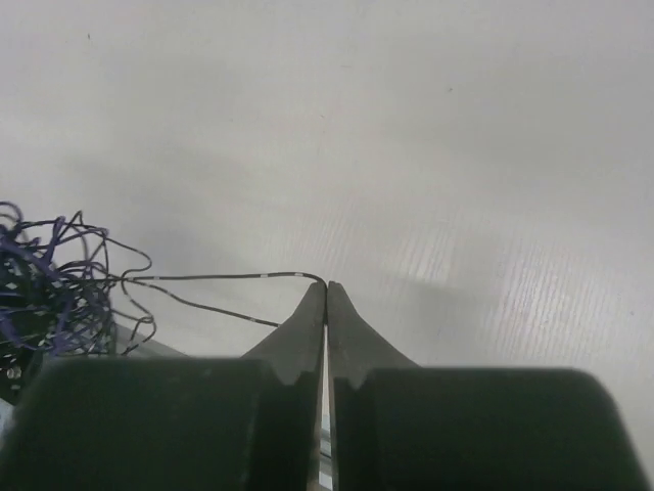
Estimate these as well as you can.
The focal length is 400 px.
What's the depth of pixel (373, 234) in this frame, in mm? 300 millimetres, roughly.
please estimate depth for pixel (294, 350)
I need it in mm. Its depth is about 86 millimetres.
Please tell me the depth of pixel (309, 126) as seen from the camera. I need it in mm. Approximately 326 millimetres.
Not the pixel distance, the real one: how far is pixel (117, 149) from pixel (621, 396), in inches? It comes to 18.1 inches.
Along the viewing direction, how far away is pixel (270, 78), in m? Somewhere near 0.342 metres.
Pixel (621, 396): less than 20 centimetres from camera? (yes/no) no
